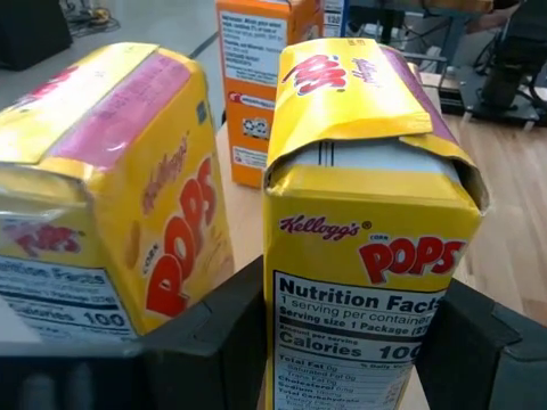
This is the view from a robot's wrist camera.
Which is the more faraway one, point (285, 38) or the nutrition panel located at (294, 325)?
Probably point (285, 38).
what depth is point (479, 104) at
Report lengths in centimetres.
63.5 centimetres from the camera.
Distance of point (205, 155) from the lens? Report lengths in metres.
Estimated at 0.139 metres.
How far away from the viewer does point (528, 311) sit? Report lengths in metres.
0.350 metres or so.
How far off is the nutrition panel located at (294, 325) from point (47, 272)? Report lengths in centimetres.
That's roughly 6.0 centimetres.
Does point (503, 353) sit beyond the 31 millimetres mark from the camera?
yes
